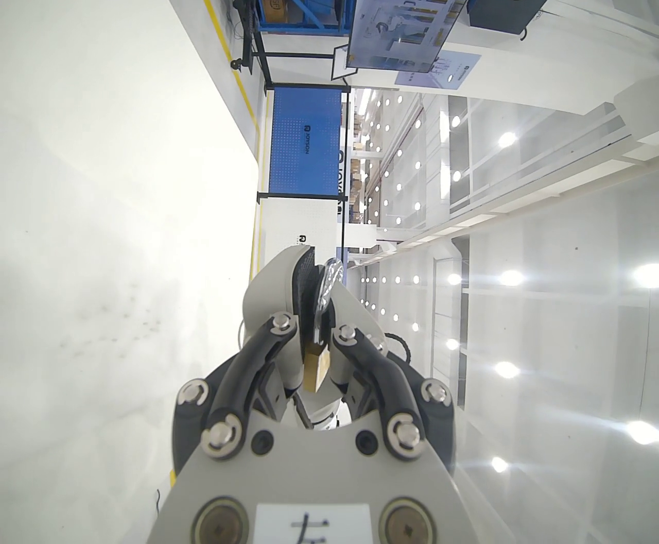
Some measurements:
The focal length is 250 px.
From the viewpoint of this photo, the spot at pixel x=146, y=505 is 0.29 metres away.
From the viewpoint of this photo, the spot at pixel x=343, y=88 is 3.08 metres away.
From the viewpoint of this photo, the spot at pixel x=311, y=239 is 3.14 metres away.
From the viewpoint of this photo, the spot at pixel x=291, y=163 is 3.13 metres away.
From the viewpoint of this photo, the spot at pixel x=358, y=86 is 3.12 metres away.
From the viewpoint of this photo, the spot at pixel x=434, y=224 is 8.53 metres away.
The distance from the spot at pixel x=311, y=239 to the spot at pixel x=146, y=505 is 2.94 metres.
